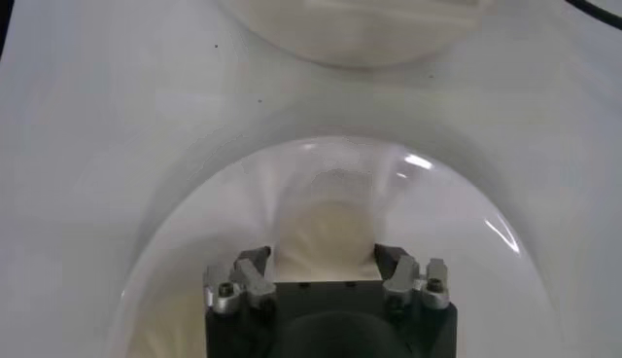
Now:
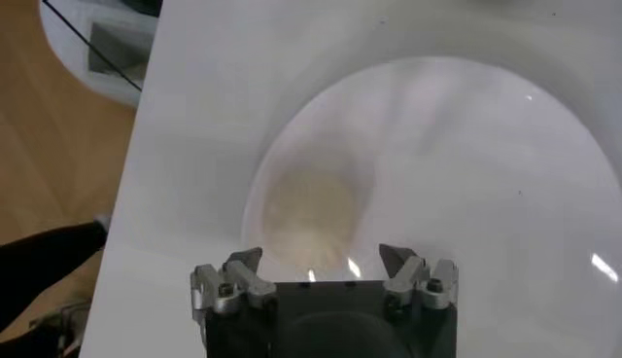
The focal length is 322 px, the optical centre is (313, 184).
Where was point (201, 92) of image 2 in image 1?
[51, 205]
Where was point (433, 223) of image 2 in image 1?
hidden
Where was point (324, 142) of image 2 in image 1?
[204, 248]
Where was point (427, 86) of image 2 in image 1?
[313, 167]
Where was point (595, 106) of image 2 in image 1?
[488, 162]
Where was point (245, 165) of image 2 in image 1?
[115, 286]
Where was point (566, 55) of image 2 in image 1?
[451, 115]
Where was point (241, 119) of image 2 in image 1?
[105, 230]
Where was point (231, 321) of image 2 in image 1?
on the gripper
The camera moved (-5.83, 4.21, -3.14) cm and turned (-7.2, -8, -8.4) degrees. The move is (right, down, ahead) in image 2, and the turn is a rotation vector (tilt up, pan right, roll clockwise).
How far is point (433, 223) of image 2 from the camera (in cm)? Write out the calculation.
In image 1: hidden, so can't triangulate
Estimated depth ≈ 28.6 cm
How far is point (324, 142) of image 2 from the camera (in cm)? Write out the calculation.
In image 1: (204, 248)
Lens distortion: small
With the camera's turn undone = (204, 248) rotated by (7.2, 8, 8.4) degrees = (248, 193)
Disparity in x = 248 - 324 = -76 px
Pixels from centre = 248 - 313 = -65 px
Depth = (focal length · move right - pixels from centre · move ahead) / disparity = (322 · (-5.83) - (-65) · (-3.14)) / (-76) = (-1877.26 - 204.1) / (-76) = -2081.36 / (-76) = 27.4 cm
